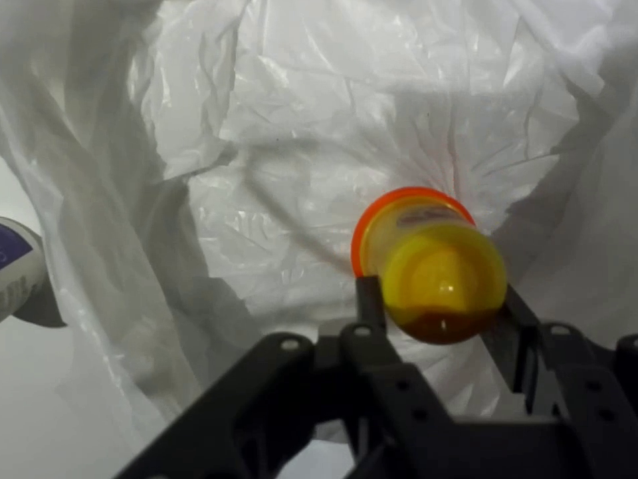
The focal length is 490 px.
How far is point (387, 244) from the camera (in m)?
0.157
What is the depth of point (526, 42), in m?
0.199
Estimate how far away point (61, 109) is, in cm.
18.4
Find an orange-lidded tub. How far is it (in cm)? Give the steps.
Position in the image: (420, 247)
Opposite edges: (385, 302), (475, 227)
Size in the image = sqrt((475 - 385)**2 + (302 - 227)**2) = 117 px
Actual size ~ 3.5 cm
Distance from the camera = focal length * actual size / size in the image = 490 * 3.5 / 117 = 14.7 cm
